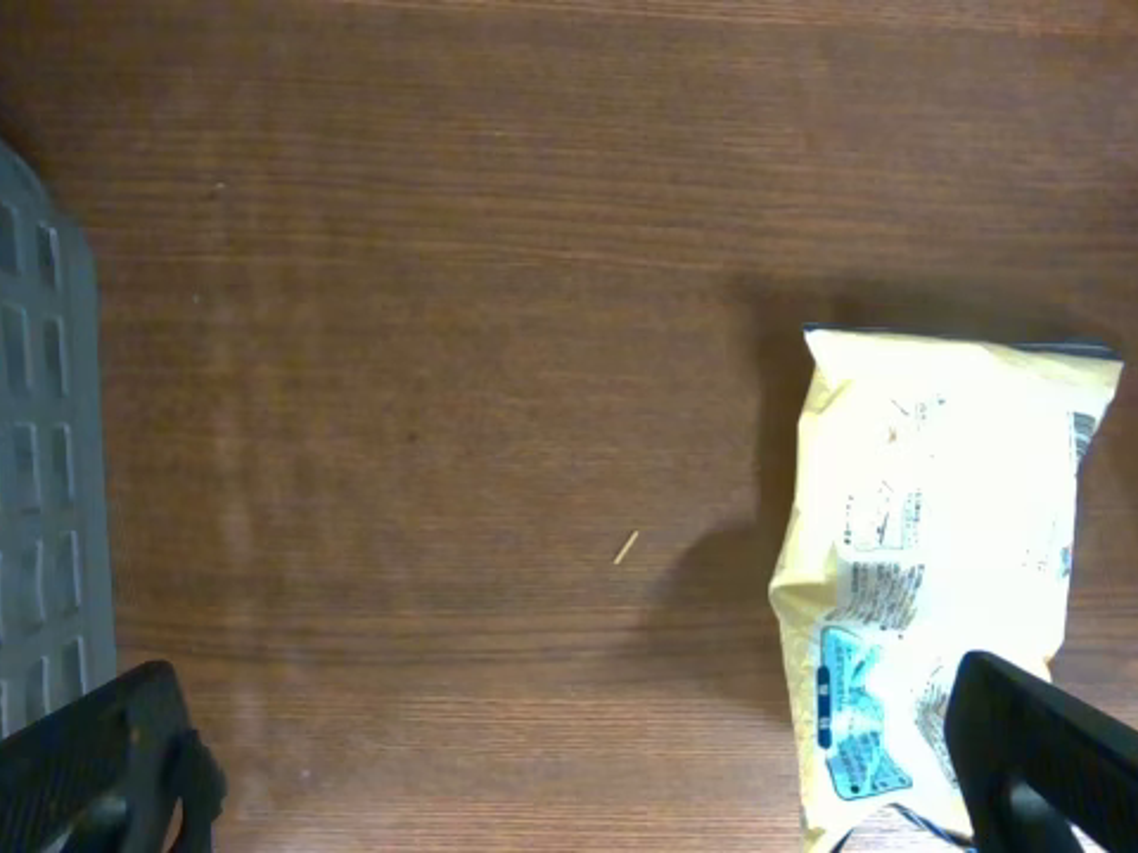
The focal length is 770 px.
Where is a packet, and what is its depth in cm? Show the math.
Location: (947, 425)
Endpoints: (899, 803), (965, 343)
Apparent size = √((965 - 899)² + (803 - 343)²) = 465 px
Physical size ≈ 16.8 cm
Depth = focal length · physical size / apparent size = 770 · 16.8 / 465 = 27.8 cm
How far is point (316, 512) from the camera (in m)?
0.315
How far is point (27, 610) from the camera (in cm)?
25.1
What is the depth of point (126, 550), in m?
0.312
